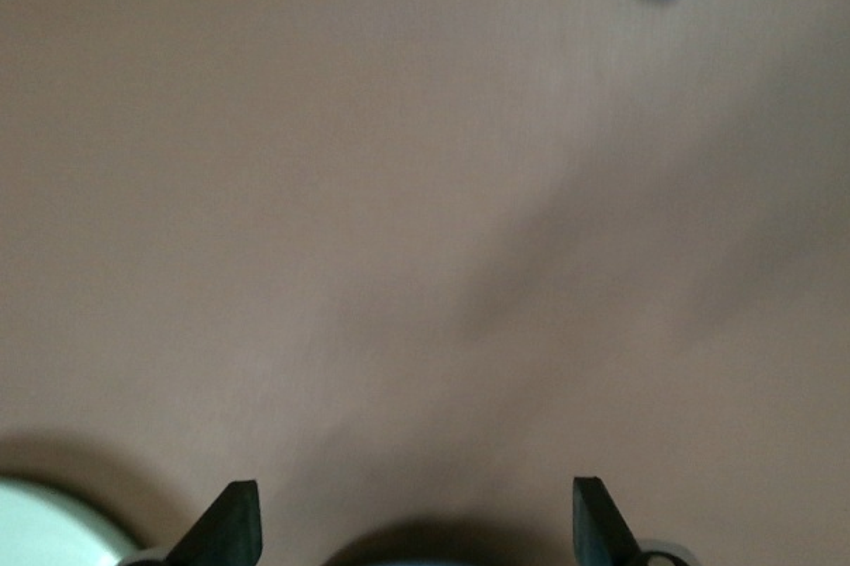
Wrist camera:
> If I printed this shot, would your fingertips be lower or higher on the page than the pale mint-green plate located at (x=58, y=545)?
higher
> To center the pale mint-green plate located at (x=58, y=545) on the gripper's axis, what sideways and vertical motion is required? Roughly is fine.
left: 19 centimeters; down: 9 centimeters
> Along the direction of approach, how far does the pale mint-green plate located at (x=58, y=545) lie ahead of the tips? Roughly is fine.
11 centimeters
